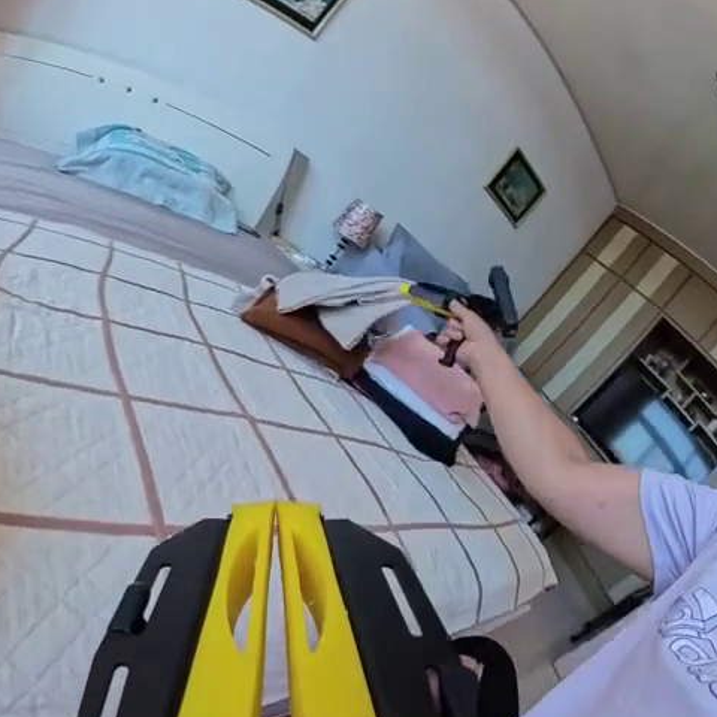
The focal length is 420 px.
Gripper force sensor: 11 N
> dist the sweater at (339, 295) to the quilted bed at (136, 408), in meters?
0.64 m
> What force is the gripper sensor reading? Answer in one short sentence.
The gripper force sensor reads 11 N.
> How much further from the lens than the quilted bed at (136, 408) is the spot at (537, 209), in meters?
3.38 m
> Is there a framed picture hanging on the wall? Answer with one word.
Yes
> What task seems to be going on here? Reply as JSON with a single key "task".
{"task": "handling clothes on a bed with a hand-held gripper"}
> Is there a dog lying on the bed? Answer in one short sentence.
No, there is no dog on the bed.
